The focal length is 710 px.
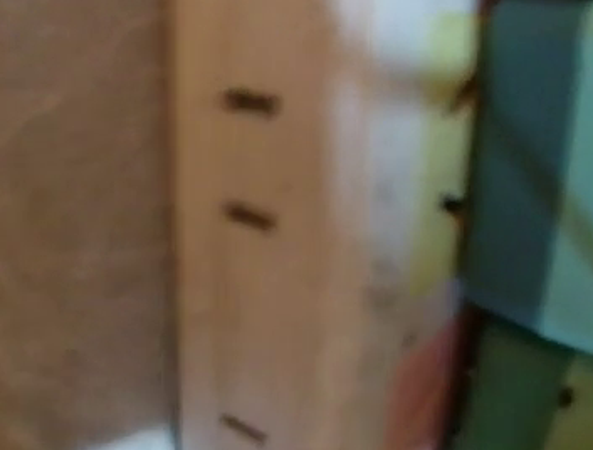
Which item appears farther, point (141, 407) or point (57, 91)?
point (141, 407)

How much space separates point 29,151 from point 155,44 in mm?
21

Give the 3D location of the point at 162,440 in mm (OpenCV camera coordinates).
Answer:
(-20, 33, 103)

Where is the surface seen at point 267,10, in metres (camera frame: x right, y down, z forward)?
(-0.003, -0.021, 0.069)

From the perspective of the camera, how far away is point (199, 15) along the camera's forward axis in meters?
0.076

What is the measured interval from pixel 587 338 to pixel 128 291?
0.190 feet

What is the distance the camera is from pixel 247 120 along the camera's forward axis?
0.244 ft

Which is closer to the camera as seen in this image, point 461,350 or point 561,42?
point 561,42

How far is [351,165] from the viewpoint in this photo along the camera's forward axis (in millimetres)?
69

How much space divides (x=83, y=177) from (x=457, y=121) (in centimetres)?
4.4

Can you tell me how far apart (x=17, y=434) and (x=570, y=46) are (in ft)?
0.262

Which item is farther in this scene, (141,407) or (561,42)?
(141,407)

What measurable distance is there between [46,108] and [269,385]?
4.1 centimetres

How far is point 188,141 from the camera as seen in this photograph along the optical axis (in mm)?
83

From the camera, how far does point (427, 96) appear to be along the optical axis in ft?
0.241

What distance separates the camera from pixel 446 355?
0.092m

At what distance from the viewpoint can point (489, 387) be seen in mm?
93

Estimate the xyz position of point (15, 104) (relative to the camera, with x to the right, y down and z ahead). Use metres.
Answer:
(-0.030, -0.013, 0.071)

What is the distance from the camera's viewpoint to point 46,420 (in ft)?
0.277

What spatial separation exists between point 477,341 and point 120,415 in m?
0.051

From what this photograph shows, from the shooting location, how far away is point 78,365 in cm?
8.7
